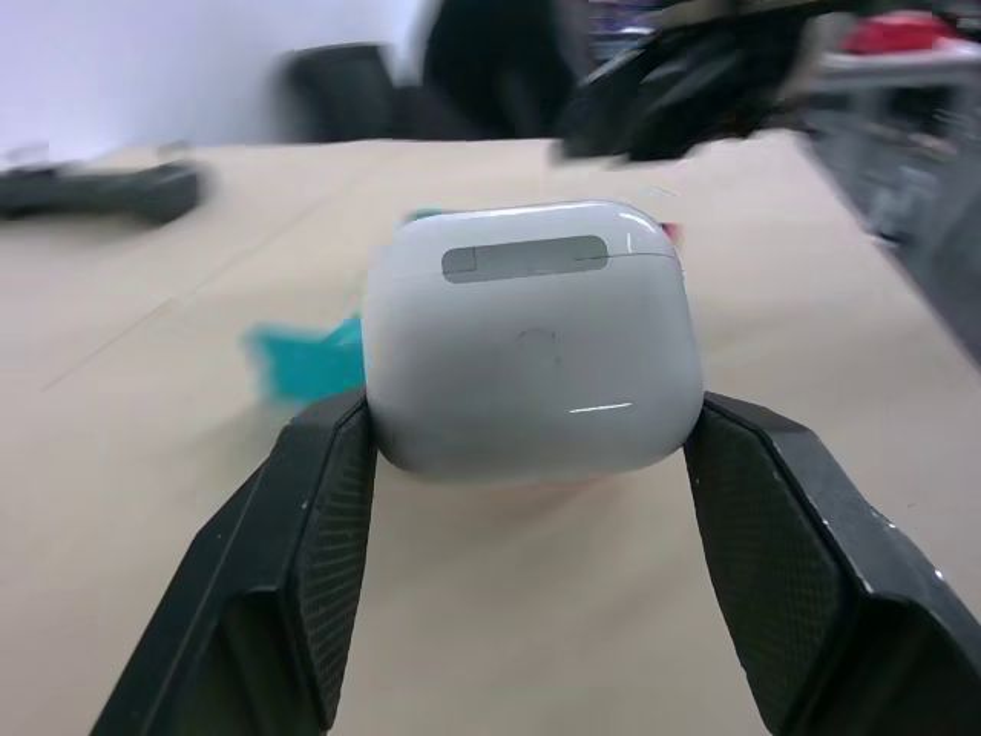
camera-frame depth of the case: 8.7 centimetres
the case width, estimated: 5.0 centimetres
